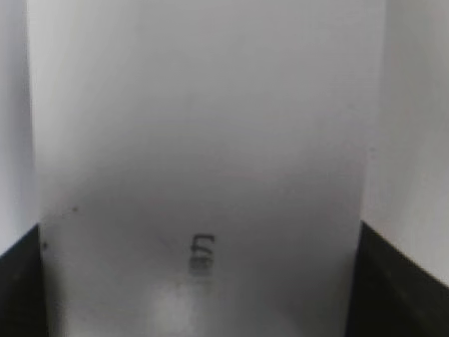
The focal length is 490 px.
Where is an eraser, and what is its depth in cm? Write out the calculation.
Pixel: (203, 145)
Edge pixels: (35, 155), (365, 155)
Size in pixels = 365 − 35 = 330 px
Physical size ≈ 6.0 cm
Distance = focal length × physical size ÷ size in pixels = 490 × 6.0 ÷ 330 = 8.9 cm
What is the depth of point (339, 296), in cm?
9.6
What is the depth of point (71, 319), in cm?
9.5
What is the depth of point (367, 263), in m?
0.092
